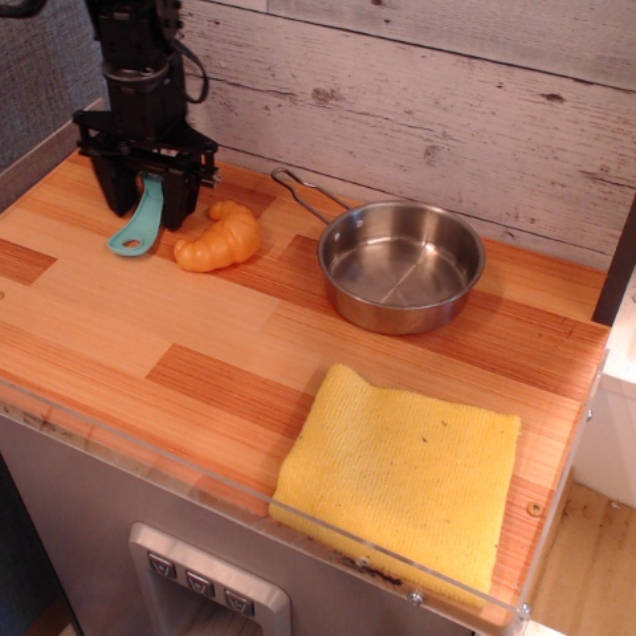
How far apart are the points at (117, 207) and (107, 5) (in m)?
0.140
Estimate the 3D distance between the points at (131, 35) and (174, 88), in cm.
5.5
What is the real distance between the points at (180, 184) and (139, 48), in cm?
8.8
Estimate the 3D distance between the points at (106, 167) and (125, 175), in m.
0.025
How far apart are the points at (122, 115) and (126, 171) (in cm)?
6.0
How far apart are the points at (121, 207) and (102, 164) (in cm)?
4.0
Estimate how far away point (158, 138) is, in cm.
50.8
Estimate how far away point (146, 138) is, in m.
0.504
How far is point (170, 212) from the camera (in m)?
0.535
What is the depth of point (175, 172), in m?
0.510
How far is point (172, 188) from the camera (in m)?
0.518
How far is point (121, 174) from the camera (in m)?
0.548
